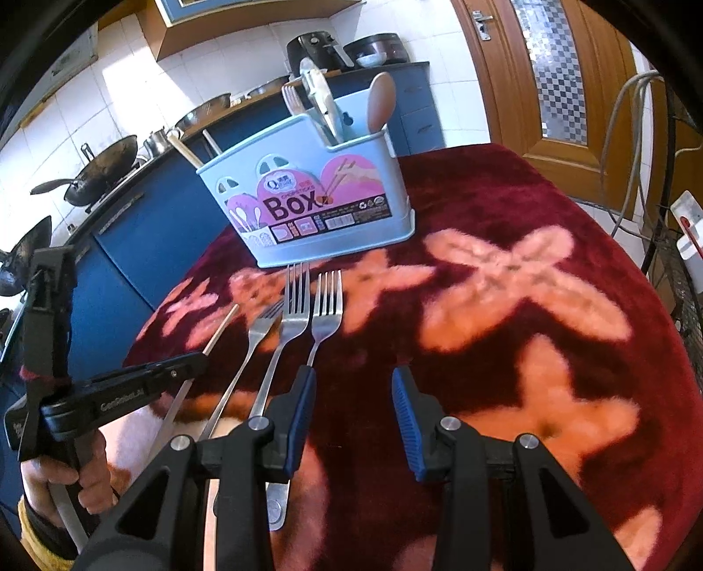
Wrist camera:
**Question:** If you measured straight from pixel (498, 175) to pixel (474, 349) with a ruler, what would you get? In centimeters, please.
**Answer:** 27.2 cm.

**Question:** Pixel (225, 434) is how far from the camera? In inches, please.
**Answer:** 6.0 in.

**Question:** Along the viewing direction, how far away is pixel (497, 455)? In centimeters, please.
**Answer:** 6.6 cm.

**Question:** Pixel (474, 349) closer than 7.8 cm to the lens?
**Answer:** No.

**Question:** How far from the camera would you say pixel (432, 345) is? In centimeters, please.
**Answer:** 15.0 cm.

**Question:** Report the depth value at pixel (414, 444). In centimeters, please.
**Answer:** 7.8 cm.

